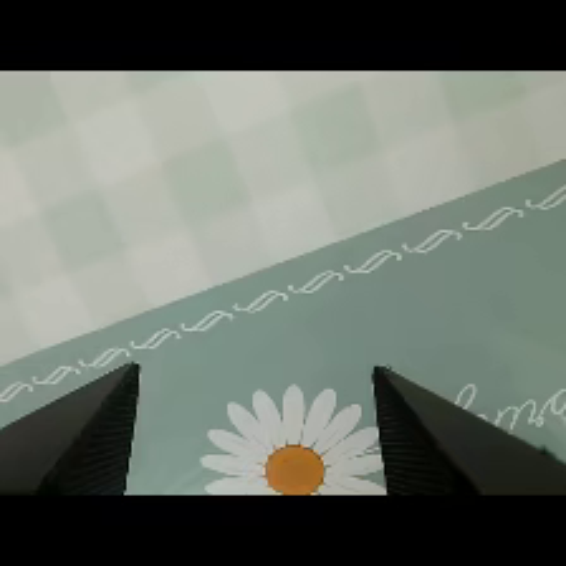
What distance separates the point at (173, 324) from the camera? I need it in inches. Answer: 14.4 inches from the camera.
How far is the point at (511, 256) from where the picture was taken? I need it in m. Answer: I'd estimate 0.342 meters.
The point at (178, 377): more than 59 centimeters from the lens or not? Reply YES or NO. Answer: NO
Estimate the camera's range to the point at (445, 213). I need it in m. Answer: About 0.339 meters.
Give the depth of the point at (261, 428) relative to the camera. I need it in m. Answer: It's 0.381 meters away.
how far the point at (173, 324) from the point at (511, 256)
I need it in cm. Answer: Roughly 20.0 centimeters in a straight line.
